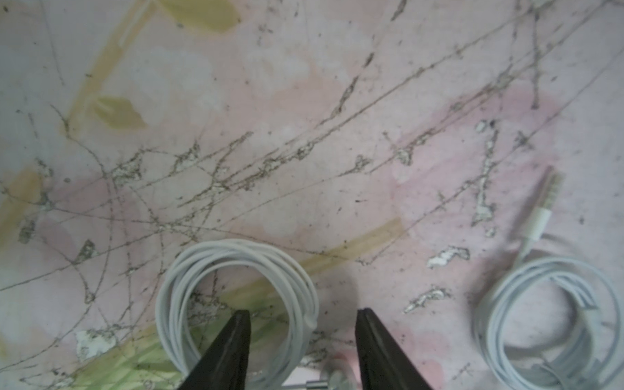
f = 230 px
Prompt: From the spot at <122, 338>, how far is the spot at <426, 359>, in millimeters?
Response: I get 137 millimeters.

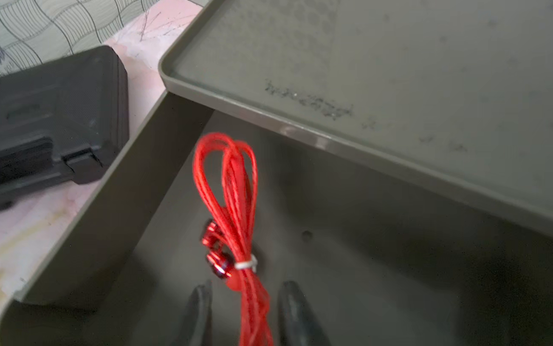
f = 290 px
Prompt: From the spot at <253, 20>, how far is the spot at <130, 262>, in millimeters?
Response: I get 156 millimeters.

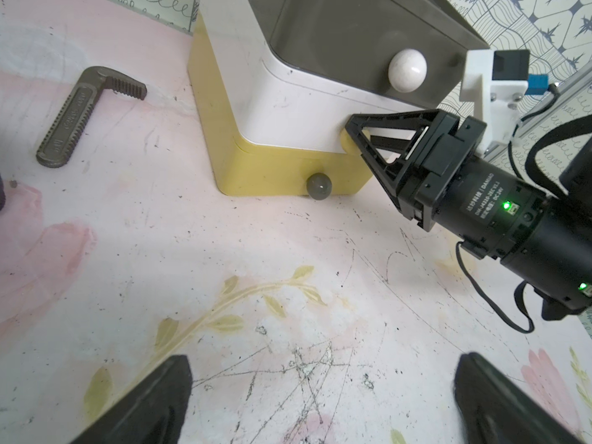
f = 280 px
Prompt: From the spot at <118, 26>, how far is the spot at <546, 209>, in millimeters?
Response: I get 468 millimeters.

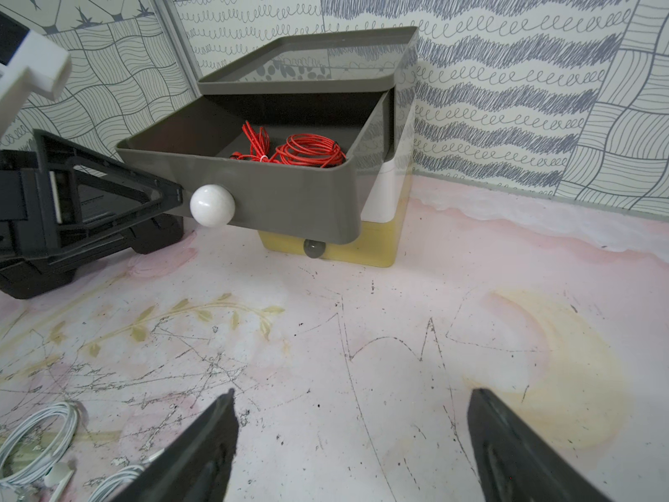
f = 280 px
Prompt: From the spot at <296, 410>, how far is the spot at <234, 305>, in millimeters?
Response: I get 154 millimeters.

